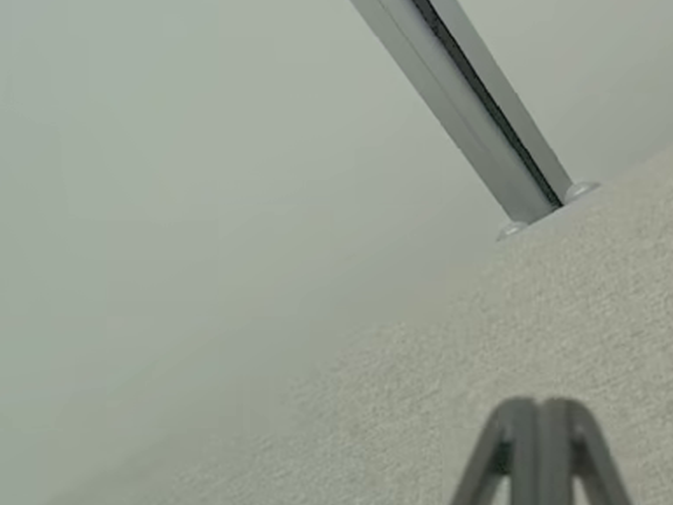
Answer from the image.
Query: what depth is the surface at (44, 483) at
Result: 39.7 inches.
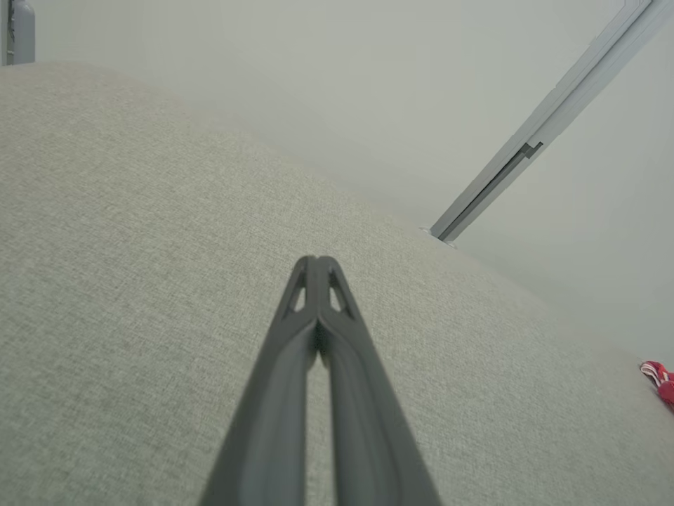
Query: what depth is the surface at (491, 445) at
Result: 9.6 inches.
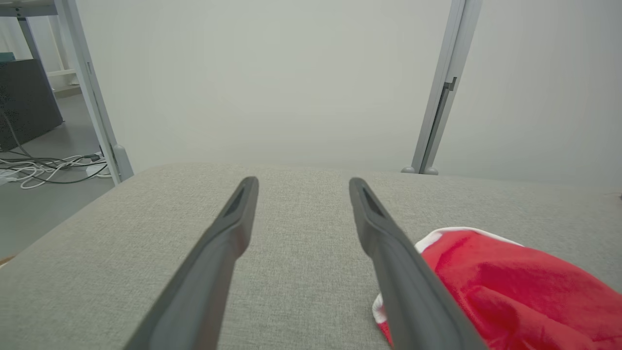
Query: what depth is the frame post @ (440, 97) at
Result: 25.1 inches.
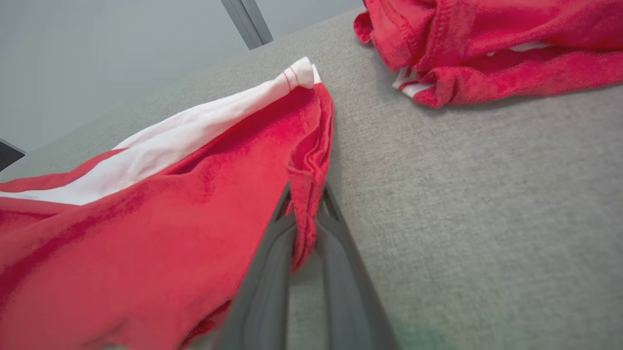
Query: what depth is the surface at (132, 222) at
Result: 5.2 inches.
